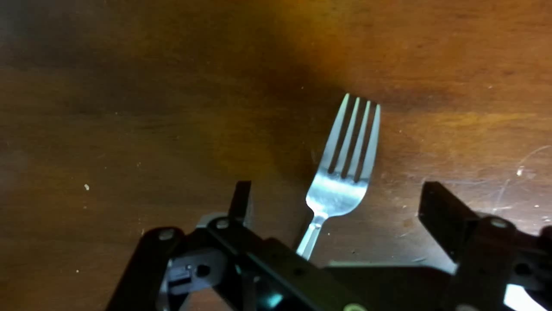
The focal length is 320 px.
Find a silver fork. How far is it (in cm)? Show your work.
Position in the image: (339, 192)
Endpoints: (316, 172), (366, 190)
Apparent span = √((366 - 316)² + (190 - 172)²) = 53 px
Real span ≈ 2.7 cm
Depth = focal length · real span / apparent span = 320 · 2.7 / 53 = 16.3 cm
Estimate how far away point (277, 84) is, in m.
0.161
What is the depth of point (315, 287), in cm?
7.6
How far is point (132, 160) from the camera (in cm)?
17.0
